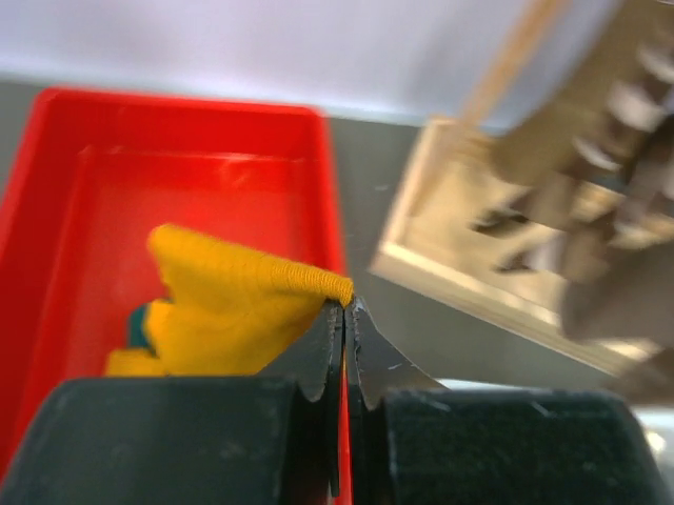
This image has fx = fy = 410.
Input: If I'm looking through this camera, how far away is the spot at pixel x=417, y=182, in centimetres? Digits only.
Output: 48.1
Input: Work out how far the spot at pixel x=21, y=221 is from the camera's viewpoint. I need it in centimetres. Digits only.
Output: 35.8
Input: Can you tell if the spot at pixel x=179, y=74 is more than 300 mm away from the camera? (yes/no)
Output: Yes
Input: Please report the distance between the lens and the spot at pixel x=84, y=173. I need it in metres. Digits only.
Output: 0.457
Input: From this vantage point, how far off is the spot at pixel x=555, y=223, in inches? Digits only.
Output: 14.6
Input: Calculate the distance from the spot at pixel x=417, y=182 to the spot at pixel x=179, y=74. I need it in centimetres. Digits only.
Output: 35.0
